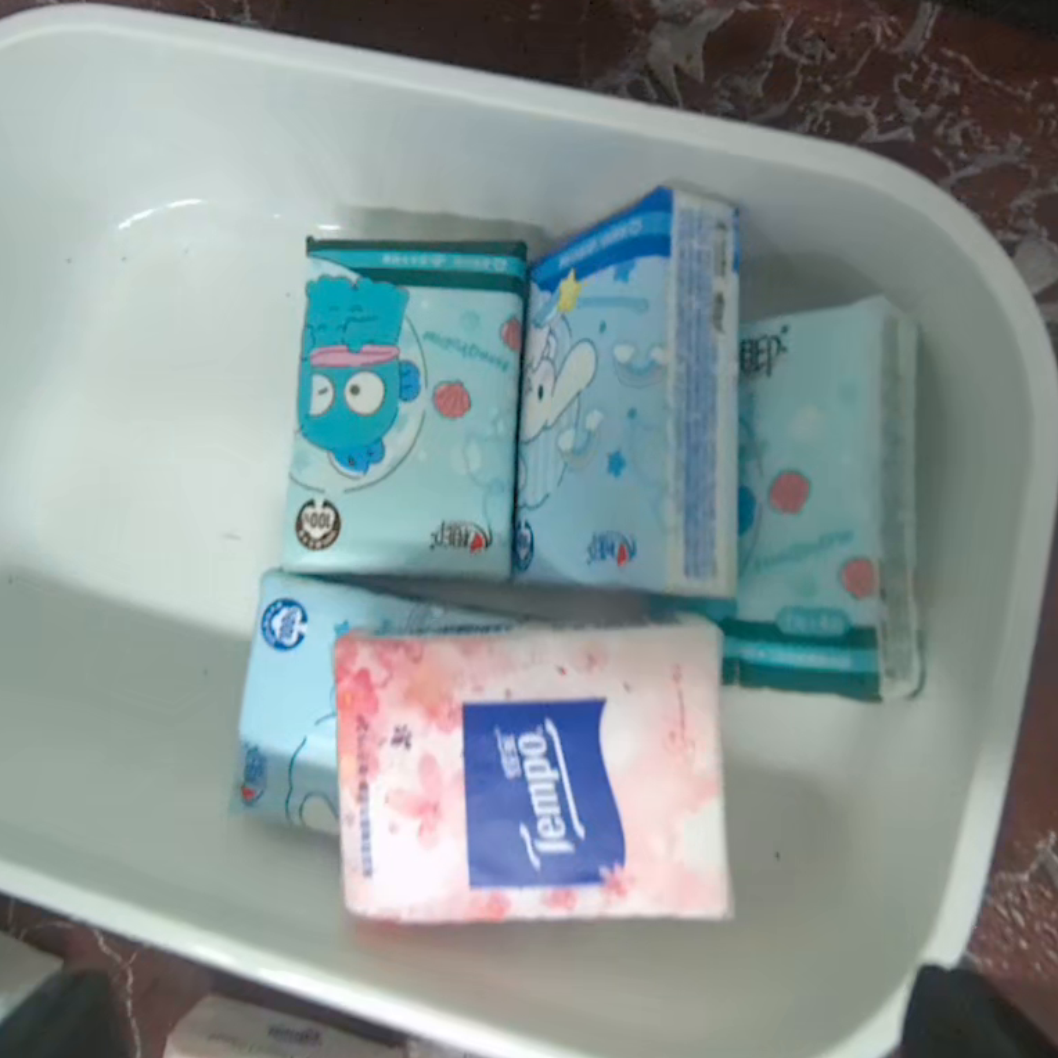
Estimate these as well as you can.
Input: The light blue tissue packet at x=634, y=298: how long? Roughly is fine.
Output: 3 inches.
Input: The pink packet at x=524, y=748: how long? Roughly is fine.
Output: 3 inches.
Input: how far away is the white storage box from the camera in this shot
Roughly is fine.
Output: 10 inches.
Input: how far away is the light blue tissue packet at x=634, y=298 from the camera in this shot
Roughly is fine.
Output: 7 inches.
